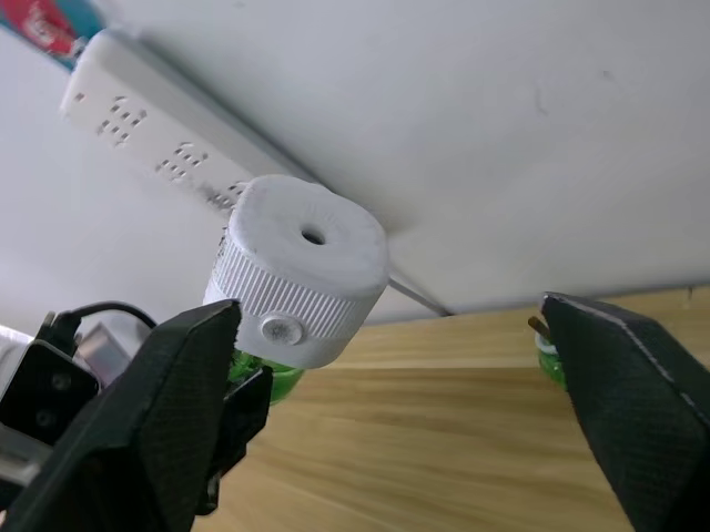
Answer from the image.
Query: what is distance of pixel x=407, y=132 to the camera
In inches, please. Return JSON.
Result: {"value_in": 10.0}
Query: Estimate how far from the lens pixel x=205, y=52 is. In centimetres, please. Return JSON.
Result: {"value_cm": 24.7}
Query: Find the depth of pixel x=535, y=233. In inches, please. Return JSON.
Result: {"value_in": 11.7}
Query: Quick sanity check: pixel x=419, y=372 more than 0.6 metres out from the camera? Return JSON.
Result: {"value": false}
